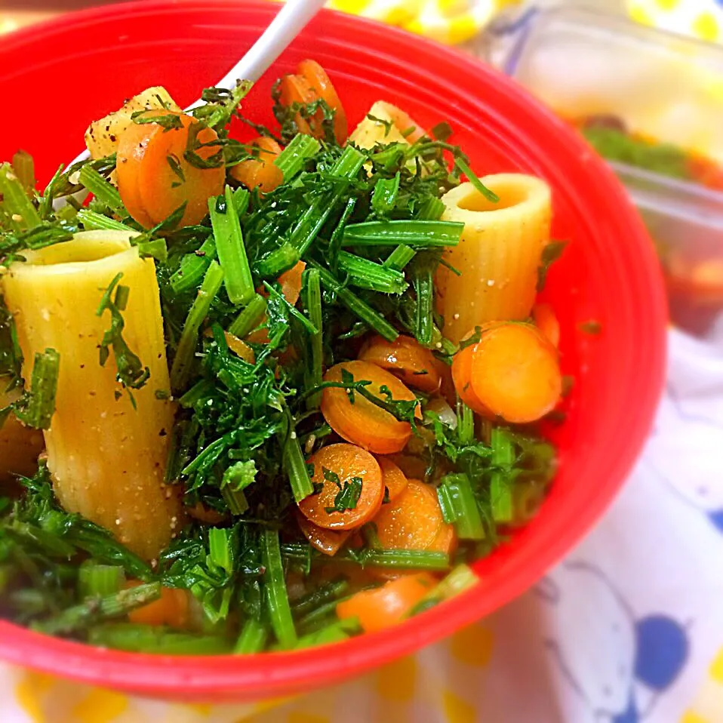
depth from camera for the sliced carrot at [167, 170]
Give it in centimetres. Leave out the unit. 17.1
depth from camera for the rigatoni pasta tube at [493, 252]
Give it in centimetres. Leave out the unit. 17.5
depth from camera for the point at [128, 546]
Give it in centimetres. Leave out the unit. 16.3
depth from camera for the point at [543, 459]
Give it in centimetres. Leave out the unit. 16.9
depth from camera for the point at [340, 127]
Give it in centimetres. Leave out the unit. 20.4
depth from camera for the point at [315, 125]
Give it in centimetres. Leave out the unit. 20.0
